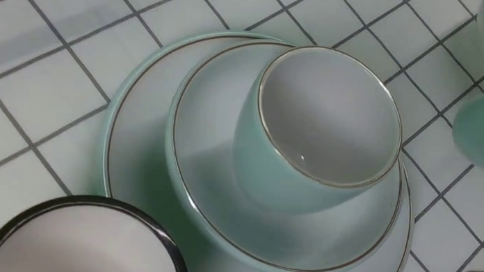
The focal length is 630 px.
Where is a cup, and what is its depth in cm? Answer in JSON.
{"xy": [317, 140], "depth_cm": 33.2}
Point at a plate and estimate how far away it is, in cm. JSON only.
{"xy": [314, 244], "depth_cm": 32.2}
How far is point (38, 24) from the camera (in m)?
0.34
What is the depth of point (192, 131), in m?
0.31
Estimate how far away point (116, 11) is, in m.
0.36
